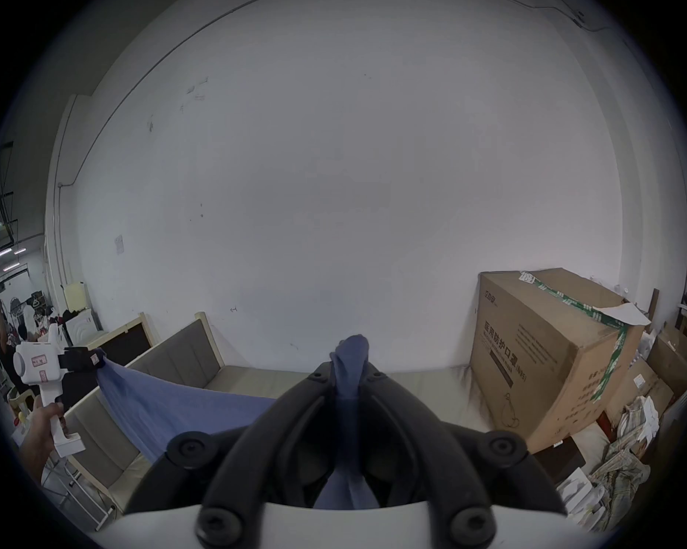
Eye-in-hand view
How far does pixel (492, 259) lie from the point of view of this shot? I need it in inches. Around 30.6 in.
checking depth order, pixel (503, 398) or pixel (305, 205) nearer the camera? Pixel (503, 398).
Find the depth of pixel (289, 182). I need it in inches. Around 33.0 in.
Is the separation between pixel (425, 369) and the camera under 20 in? No.
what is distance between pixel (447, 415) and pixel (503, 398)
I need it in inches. Around 9.4 in.
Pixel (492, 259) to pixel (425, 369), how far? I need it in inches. Around 24.9 in.
